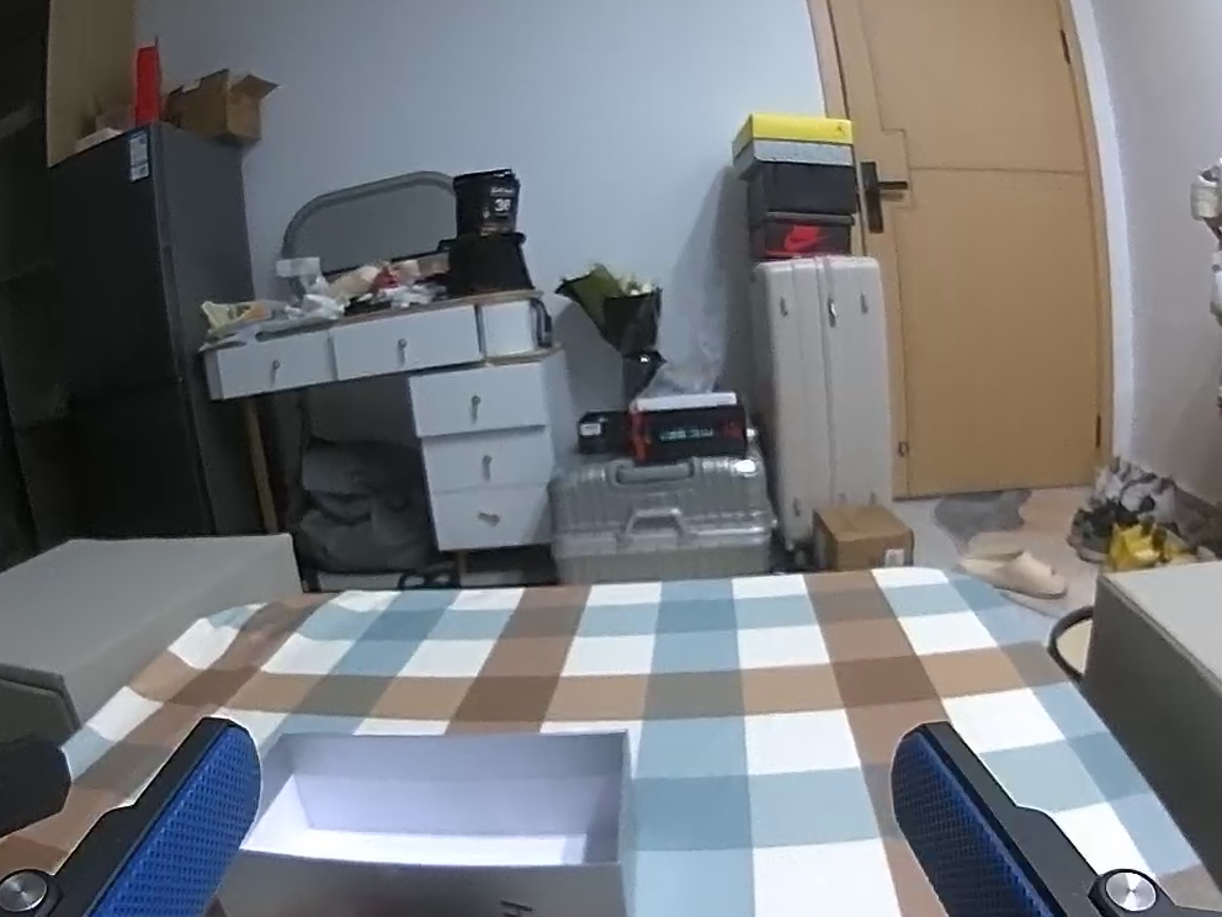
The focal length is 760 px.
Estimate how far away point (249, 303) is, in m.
2.072
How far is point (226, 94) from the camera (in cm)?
196.3
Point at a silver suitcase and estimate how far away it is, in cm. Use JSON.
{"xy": [685, 519], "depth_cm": 158.4}
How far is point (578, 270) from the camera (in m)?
2.156
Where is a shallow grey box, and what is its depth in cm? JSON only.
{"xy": [494, 869], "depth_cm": 25.4}
